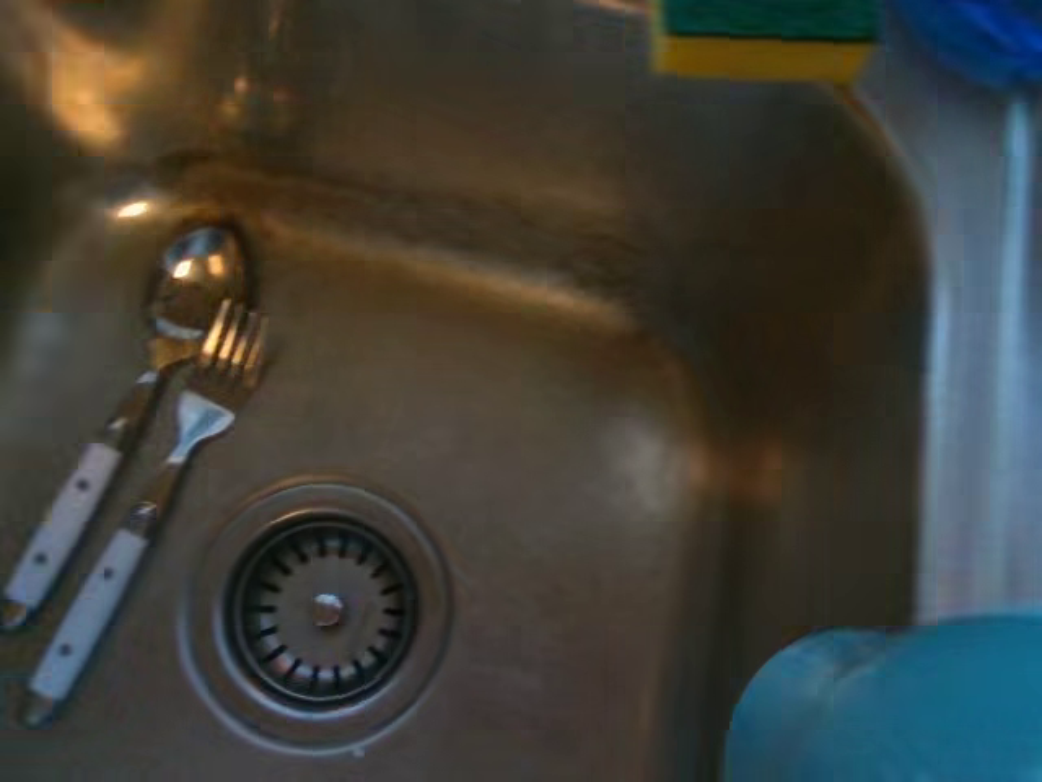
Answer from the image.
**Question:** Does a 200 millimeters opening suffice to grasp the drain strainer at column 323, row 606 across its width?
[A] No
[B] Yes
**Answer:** [B] Yes

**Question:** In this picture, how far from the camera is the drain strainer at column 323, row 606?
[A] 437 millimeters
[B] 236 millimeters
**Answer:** [A] 437 millimeters

